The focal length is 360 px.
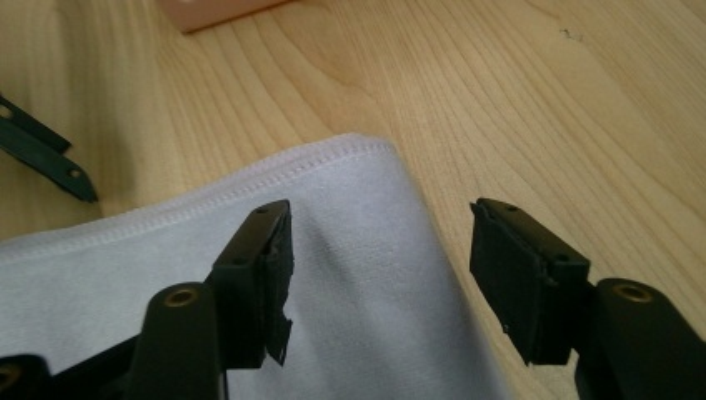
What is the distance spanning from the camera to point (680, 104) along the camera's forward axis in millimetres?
149

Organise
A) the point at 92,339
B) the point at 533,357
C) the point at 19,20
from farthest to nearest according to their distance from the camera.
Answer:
the point at 19,20, the point at 92,339, the point at 533,357

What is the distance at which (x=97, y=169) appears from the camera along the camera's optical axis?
151mm

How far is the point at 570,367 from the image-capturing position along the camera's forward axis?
0.115 meters

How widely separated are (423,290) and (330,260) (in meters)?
0.036

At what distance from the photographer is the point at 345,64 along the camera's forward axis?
164mm

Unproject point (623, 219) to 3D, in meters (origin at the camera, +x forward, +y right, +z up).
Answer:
(0.133, 0.101, -0.007)

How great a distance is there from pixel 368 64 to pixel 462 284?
4.03 inches

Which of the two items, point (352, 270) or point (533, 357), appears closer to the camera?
point (533, 357)

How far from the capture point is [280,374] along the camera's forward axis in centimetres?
10.2

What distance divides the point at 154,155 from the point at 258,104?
49mm

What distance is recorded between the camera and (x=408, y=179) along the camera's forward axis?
0.139 meters

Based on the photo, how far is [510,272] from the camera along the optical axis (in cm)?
7.8

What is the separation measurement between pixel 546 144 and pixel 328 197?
0.093 m

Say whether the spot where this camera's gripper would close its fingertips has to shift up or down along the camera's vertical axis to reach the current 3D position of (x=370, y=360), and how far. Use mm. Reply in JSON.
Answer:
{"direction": "down", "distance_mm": 41}

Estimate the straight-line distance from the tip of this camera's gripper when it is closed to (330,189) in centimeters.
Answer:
2.1

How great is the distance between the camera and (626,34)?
6.38 inches

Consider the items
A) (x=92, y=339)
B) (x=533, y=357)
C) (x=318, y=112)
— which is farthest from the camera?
(x=318, y=112)

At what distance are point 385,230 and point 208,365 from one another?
0.084 metres

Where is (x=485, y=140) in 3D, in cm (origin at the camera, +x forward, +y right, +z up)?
(14.7, 5.4, 2.4)

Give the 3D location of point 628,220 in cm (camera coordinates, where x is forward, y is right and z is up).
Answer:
(13.3, 10.2, -0.8)

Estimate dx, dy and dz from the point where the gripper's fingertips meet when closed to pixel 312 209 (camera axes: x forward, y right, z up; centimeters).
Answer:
(0.5, -2.2, 0.4)

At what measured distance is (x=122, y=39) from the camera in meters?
0.175

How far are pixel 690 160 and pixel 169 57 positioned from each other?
22.6 centimetres

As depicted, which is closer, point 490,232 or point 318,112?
point 490,232

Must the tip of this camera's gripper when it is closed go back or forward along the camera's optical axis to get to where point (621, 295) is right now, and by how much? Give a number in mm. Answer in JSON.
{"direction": "back", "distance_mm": 49}

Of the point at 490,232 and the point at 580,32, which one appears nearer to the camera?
the point at 490,232
